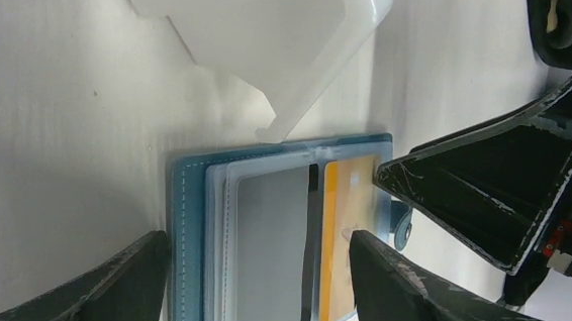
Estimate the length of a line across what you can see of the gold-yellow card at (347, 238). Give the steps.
Actual span ≈ 8.4 cm
Endpoints: (344, 316), (352, 159)
Span in the image = √((352 − 344)² + (316 − 159)²) = 157 px
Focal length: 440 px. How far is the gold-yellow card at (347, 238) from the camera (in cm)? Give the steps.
Distance from the camera = focal length × actual span ÷ span in the image = 440 × 8.4 ÷ 157 = 23.5 cm
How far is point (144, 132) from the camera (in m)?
0.14
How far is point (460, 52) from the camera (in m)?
0.33
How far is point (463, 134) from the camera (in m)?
0.20
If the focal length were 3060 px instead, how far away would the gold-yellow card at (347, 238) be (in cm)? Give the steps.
Distance from the camera = focal length × actual span ÷ span in the image = 3060 × 8.4 ÷ 157 = 163.7 cm
